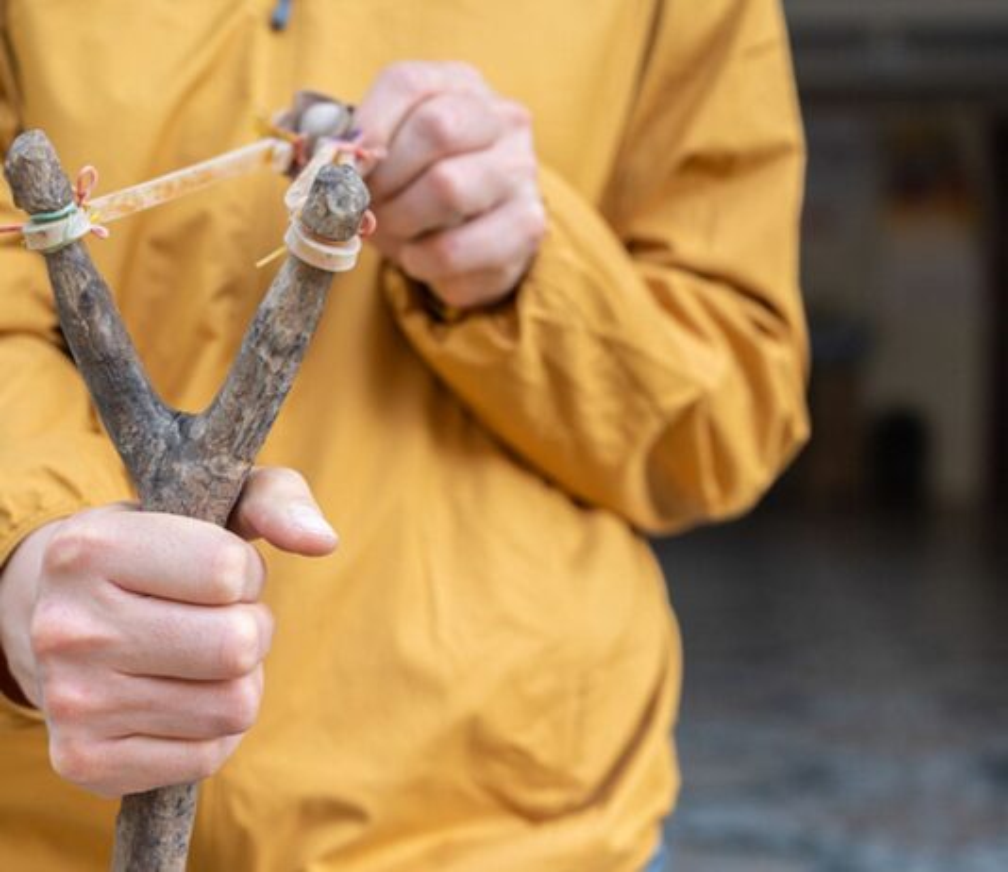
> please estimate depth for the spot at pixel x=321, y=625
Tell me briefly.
Looks like 1.25 m.
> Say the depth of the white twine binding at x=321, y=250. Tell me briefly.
Somewhere near 0.95 m.
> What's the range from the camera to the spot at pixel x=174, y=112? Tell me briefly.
The depth is 1.29 m.
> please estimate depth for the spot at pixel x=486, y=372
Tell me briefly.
I'd estimate 1.29 m.
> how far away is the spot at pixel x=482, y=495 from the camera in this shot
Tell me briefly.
The spot at pixel x=482, y=495 sits about 1.31 m away.
